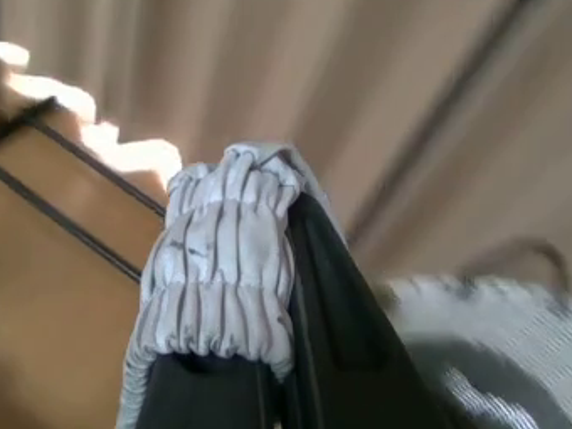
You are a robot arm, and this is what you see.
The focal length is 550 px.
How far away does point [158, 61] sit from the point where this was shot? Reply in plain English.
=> Along the camera's viewing axis, point [158, 61] is 0.983 meters out.
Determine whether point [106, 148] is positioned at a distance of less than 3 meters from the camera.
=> Yes.
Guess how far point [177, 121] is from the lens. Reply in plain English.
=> Point [177, 121] appears at a camera distance of 1.083 meters.
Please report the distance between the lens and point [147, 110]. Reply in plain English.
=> Seen from the camera, point [147, 110] lies at a depth of 1.077 meters.
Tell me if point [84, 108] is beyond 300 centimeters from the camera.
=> No.
